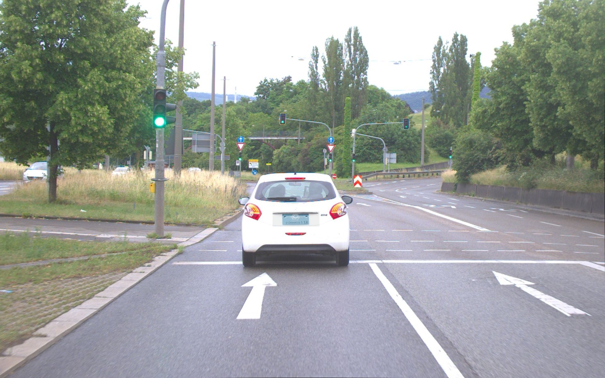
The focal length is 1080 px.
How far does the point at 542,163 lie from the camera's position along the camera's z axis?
62.9 meters

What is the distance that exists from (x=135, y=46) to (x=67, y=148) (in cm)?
373

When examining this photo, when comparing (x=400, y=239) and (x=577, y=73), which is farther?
(x=577, y=73)

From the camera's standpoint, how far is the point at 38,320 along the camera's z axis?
10.1 m

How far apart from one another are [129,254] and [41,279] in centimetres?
370

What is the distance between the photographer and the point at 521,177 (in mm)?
62379

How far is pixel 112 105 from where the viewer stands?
30.1 m

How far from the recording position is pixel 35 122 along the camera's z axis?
102 feet

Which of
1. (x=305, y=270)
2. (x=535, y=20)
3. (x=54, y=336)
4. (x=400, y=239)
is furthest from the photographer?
(x=535, y=20)

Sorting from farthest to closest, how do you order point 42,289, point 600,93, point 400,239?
point 600,93
point 400,239
point 42,289

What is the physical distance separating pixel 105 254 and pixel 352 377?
32.1 feet

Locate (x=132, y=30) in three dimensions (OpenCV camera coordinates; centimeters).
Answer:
(-517, -472, 3315)

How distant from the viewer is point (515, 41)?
6076cm

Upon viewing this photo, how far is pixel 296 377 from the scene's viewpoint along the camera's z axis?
25.9 feet

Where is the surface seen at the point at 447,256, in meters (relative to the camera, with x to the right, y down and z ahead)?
(2.48, 1.20, 18.15)

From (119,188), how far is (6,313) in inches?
1028

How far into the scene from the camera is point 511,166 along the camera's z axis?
236 feet

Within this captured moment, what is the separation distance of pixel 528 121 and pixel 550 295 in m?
48.2

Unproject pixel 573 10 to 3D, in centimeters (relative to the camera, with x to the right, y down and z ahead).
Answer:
(1272, -809, 5041)

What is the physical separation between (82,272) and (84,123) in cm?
1620

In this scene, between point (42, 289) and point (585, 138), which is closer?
point (42, 289)

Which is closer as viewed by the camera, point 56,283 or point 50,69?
point 56,283

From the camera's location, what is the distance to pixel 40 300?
11796 millimetres
